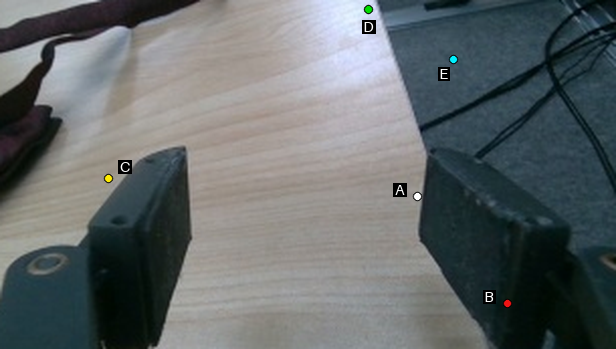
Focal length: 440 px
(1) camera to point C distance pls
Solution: around 17.1 cm
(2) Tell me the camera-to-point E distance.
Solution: around 121.6 cm
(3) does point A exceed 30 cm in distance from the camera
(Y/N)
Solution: N
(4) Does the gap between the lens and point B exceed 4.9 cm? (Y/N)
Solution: Y
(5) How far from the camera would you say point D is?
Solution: around 21.4 cm
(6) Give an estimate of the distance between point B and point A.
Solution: around 7.0 cm
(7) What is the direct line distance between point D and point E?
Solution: around 109.1 cm
